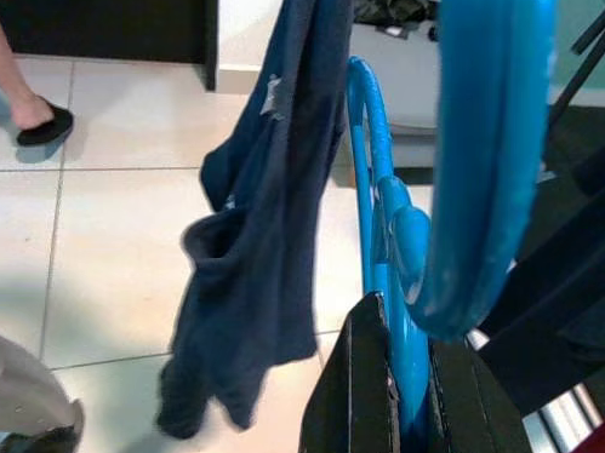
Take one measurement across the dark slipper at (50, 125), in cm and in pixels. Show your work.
Real size ≈ 10.9 cm
Edges: (33, 146), (64, 109)
Size in pixels = √((64 − 33)² + (146 − 109)²) = 48 px
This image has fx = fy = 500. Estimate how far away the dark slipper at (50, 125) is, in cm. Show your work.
Depth = focal length × real size ÷ size in pixels = 500 × 10.9 ÷ 48 = 113.5 cm
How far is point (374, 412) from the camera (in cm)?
6.9
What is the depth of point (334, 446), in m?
0.068
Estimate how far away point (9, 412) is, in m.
0.471
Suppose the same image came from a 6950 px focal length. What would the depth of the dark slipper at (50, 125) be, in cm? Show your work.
Depth = focal length × real size ÷ size in pixels = 6950 × 10.9 ÷ 48 = 1578.2 cm
